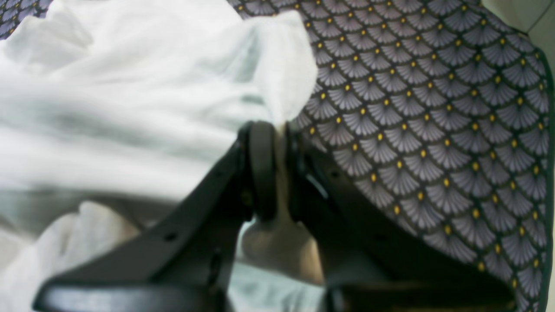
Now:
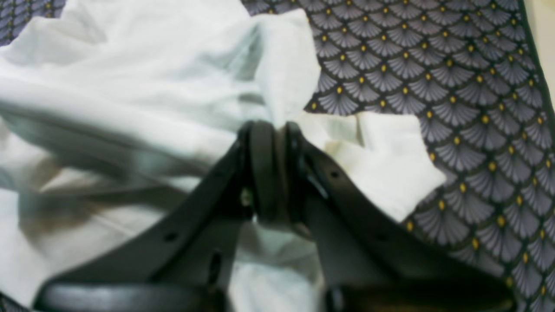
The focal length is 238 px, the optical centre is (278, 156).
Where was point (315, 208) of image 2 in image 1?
on the gripper
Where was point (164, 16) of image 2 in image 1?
[90, 150]
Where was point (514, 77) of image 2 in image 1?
[520, 261]
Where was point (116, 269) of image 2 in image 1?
on the gripper
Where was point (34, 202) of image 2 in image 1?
out of view
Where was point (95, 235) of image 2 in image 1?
out of view
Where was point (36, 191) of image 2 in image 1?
out of view
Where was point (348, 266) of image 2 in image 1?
on the gripper
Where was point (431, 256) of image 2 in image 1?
on the gripper
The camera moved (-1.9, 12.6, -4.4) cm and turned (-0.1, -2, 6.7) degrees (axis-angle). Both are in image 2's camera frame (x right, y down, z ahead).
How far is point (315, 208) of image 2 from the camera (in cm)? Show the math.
Match in image 1: it moves with the camera, so can't triangulate
Estimated depth ≈ 8.4 cm
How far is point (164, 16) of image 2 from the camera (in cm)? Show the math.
Match in image 1: (90, 150)
Lens distortion: small
With the camera's turn undone = (90, 150) rotated by (0.1, 2, -6.7) degrees = (104, 171)
Disparity in y = 171 − 16 = 155 px
Pixels from centre = 171 − 156 = 15 px
Depth = (focal length × move down − pixels from centre × move ahead) ÷ disparity = (238 × 12.6 − 15 × (-4.4)) ÷ 155 = (2998.8 − (-66)) ÷ 155 = 3064.8 ÷ 155 = 19.8 cm
